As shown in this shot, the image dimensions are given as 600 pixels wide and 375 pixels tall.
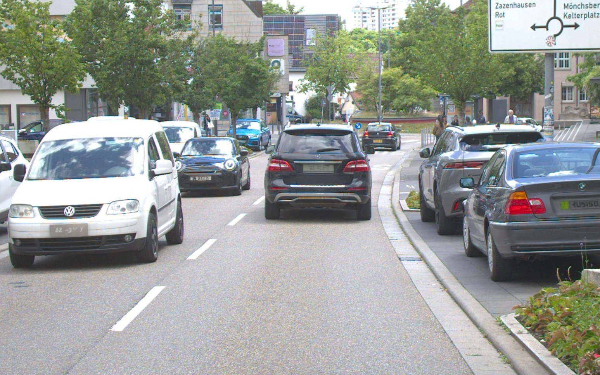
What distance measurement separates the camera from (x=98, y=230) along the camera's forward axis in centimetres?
1606

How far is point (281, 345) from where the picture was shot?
10053 mm

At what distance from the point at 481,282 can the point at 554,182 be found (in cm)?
142

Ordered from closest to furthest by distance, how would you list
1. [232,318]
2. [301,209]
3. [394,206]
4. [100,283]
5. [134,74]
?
[232,318], [100,283], [301,209], [394,206], [134,74]

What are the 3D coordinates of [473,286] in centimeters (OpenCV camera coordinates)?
(179, 102, 1374)

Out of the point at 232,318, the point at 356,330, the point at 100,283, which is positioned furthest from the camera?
the point at 100,283

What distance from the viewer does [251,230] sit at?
70.2 feet

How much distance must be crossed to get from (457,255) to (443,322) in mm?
5694

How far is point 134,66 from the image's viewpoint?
1476 inches

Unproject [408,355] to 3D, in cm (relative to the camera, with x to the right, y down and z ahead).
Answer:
(80, 123, 983)

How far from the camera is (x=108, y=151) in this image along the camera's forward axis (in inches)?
754

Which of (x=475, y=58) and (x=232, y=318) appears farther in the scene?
(x=475, y=58)

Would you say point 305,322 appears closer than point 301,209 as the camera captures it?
Yes

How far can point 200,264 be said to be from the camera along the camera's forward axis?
52.4 ft

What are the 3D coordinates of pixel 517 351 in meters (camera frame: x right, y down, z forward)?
(1.60, 1.20, 9.76)

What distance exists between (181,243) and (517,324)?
8944mm

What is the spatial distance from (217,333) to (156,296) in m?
2.33

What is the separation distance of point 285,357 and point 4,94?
54.2 m

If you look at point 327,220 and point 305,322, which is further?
point 327,220

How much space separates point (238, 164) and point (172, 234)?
15017mm

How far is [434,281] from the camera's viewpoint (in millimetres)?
14610

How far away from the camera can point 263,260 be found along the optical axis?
16.6 m

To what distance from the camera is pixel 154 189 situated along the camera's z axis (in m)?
16.5
